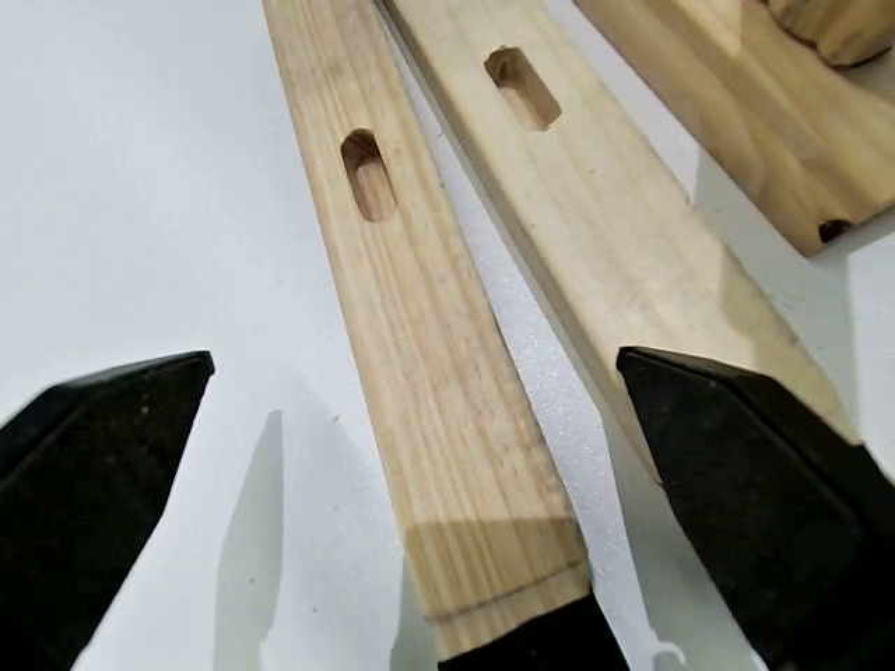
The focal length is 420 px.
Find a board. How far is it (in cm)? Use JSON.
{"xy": [483, 510], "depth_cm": 9.5}
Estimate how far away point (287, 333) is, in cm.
13.5
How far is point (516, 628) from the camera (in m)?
0.09
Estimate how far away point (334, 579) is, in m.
0.11
